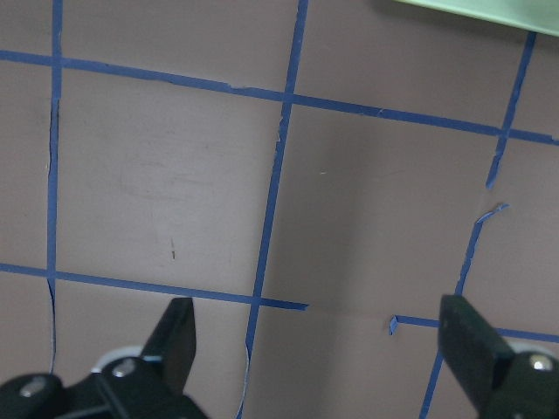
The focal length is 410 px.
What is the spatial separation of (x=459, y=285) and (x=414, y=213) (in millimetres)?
108

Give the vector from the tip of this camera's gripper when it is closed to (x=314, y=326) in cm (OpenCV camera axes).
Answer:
(2.3, 10.5, 33.5)

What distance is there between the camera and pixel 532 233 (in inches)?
18.63

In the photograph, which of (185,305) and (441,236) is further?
(441,236)

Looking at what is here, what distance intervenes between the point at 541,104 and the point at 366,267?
0.850 feet

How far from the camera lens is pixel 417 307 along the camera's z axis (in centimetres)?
49.2

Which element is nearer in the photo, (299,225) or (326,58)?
(326,58)

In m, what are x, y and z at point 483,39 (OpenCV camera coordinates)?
(0.202, -0.173, 0.419)

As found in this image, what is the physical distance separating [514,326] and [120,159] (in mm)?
505

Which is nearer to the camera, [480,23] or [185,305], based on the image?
[185,305]

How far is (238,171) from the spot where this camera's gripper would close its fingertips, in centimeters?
30.2

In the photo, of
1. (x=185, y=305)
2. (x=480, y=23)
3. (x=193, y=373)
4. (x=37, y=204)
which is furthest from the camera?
(x=193, y=373)

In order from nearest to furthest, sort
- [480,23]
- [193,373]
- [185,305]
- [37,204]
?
[185,305], [480,23], [37,204], [193,373]

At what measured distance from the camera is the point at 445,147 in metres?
0.445

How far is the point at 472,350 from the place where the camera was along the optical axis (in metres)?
0.117

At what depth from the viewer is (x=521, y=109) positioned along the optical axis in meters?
0.438

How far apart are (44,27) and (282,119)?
0.253m

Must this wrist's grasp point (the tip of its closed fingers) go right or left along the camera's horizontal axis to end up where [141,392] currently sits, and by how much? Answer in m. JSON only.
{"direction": "left", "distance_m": 0.043}

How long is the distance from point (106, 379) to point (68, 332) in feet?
1.515

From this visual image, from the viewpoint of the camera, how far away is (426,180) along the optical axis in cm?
45.4

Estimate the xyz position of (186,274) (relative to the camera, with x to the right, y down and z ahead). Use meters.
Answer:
(-0.116, 0.077, 0.472)

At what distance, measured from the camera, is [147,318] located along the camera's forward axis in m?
0.484

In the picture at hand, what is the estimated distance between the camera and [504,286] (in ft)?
1.603

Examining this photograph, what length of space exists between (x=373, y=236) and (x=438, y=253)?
8.1 cm

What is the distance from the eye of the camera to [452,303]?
135 mm

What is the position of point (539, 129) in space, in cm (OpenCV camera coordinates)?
(27.5, -8.5, 44.4)

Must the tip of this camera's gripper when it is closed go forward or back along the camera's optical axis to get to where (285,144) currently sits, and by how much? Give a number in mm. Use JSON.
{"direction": "forward", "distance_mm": 280}
